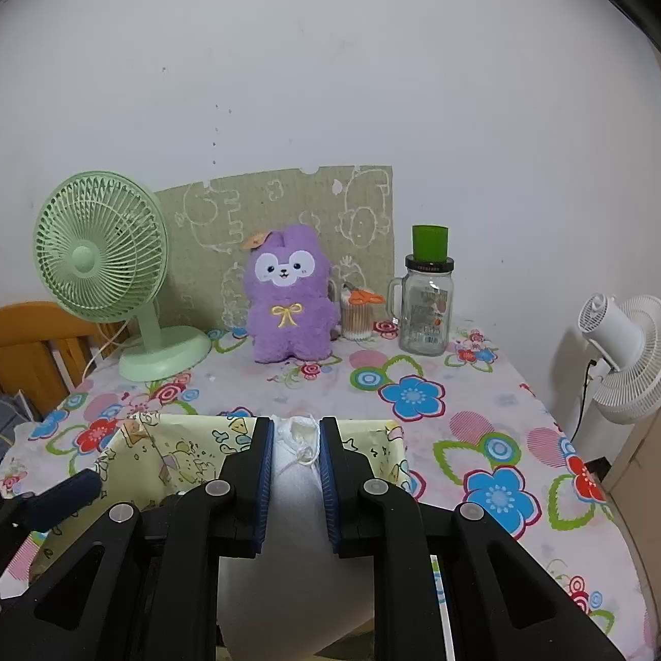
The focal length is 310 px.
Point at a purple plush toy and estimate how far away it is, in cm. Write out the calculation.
Position in the image: (292, 318)
Edge pixels: (246, 295), (327, 291)
Size in pixels = √((327 − 246)² + (295 − 291)²) = 81 px
Physical size ≈ 12.1 cm
Distance from the camera = focal length × physical size ÷ size in pixels = 310 × 12.1 ÷ 81 = 46.3 cm
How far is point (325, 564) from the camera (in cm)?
8.1
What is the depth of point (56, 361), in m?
0.678
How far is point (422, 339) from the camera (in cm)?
42.3
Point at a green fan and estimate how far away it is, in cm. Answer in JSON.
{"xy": [100, 235], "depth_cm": 31.1}
